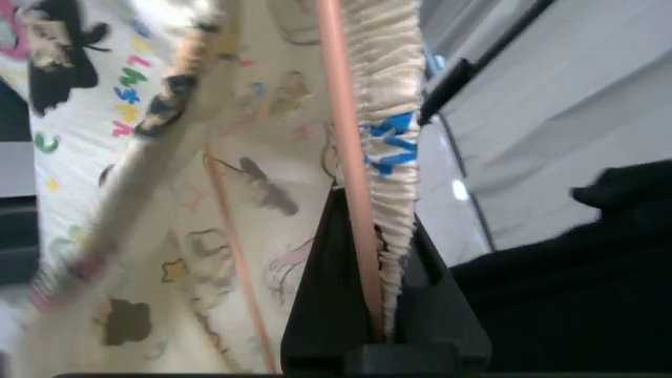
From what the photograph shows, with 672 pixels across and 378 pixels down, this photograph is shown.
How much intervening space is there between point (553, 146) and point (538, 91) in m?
0.227

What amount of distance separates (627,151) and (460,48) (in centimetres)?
79.8

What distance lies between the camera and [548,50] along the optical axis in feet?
4.260

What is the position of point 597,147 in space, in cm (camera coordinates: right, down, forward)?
(90.0, -14.3, 114.8)

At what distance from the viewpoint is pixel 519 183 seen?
1410mm

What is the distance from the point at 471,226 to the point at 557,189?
369mm

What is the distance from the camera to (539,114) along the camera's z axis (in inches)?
51.53

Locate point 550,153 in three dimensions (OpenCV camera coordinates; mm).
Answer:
(829, -136, 1294)

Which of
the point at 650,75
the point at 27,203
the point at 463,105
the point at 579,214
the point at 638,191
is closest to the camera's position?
the point at 27,203

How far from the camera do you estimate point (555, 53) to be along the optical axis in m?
1.269

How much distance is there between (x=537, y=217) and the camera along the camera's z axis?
133.7 centimetres

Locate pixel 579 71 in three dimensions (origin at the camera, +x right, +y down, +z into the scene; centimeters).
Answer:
(85.8, -41.3, 118.0)

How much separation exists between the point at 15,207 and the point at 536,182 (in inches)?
59.74

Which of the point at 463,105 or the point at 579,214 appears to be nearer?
the point at 579,214

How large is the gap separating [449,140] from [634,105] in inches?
29.49

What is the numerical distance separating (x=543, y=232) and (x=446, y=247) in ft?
1.201

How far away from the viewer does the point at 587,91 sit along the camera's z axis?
1.152 meters

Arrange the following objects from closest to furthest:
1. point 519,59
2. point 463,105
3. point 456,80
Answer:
point 456,80 → point 519,59 → point 463,105

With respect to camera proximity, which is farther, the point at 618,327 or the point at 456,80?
the point at 456,80

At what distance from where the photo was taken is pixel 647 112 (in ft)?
3.342

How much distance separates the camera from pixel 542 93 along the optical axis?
1.303 metres

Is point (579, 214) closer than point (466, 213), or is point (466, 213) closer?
point (579, 214)

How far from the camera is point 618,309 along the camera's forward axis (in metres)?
0.354
